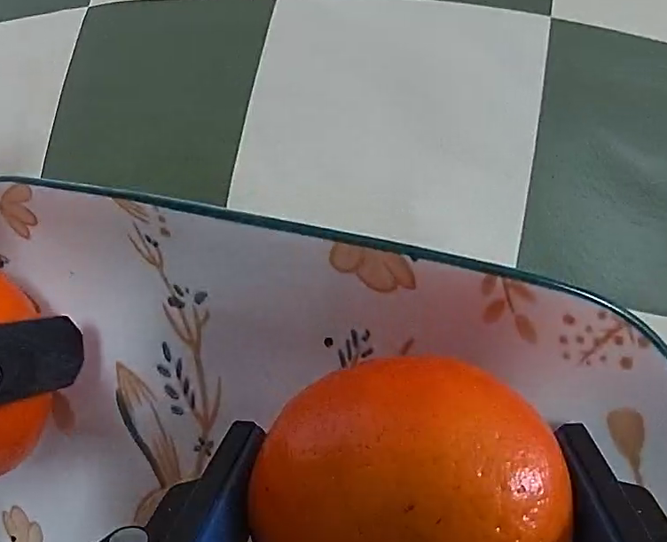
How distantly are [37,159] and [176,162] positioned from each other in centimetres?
6.4

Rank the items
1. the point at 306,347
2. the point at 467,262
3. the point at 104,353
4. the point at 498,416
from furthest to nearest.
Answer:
the point at 104,353
the point at 306,347
the point at 467,262
the point at 498,416

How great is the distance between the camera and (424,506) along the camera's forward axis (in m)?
0.076

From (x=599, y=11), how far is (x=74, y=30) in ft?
0.584

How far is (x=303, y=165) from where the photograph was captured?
14.6 cm

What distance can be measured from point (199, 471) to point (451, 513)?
0.301ft

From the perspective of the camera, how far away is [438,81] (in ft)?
0.451

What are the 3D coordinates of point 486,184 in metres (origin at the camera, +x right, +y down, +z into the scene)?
(0.038, -0.022, 0.133)

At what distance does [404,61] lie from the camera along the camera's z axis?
0.460ft

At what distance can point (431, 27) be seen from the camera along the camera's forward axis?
138 mm

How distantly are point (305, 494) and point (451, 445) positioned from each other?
0.025 metres

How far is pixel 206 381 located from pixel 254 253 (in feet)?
0.138

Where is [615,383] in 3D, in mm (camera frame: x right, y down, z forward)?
(59, 24, 103)

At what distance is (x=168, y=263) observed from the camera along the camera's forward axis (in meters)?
0.138

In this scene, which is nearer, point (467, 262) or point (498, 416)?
point (498, 416)

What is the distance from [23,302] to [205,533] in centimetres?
9.4

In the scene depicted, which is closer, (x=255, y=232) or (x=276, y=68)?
(x=255, y=232)

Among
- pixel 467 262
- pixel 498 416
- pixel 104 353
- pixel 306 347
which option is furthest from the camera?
pixel 104 353

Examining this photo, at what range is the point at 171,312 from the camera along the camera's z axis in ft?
0.476

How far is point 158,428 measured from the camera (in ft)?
0.487

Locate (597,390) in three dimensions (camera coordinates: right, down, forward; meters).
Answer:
(0.056, 0.026, 0.106)

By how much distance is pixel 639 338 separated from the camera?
0.314ft

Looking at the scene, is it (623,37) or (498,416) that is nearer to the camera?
(498,416)
